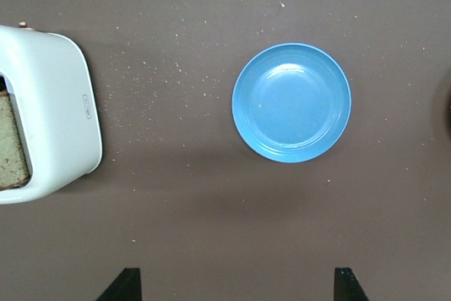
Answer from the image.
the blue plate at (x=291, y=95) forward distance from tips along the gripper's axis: 41 cm.
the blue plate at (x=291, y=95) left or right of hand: Right.
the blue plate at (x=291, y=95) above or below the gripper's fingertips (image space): Above.
